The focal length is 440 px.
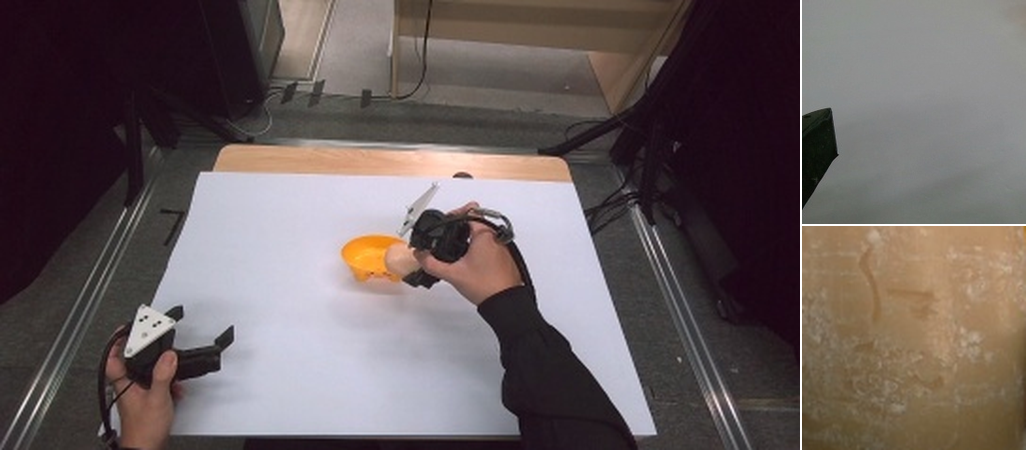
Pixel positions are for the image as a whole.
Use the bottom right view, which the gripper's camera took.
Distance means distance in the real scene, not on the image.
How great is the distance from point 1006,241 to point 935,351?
0.024m

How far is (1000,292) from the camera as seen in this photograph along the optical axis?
3.05 inches

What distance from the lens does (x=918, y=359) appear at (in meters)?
0.072

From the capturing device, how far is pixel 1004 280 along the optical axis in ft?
0.256

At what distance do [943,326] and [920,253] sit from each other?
1.2cm

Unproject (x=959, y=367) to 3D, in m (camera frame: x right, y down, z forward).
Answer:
(0.007, 0.005, 0.074)

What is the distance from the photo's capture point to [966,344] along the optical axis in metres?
0.074

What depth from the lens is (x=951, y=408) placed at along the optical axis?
7.5 cm

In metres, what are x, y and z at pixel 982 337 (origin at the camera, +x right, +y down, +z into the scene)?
(0.011, 0.000, 0.076)

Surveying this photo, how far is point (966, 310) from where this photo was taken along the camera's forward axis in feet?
0.242

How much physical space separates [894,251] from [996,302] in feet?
0.065

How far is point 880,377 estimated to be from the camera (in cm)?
7.2

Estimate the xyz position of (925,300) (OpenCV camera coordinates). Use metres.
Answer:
(0.002, -0.006, 0.071)

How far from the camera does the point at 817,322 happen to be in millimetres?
71

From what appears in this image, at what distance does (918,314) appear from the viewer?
71 millimetres

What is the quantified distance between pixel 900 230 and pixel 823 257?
0.043 ft

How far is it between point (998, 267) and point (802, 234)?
0.033m
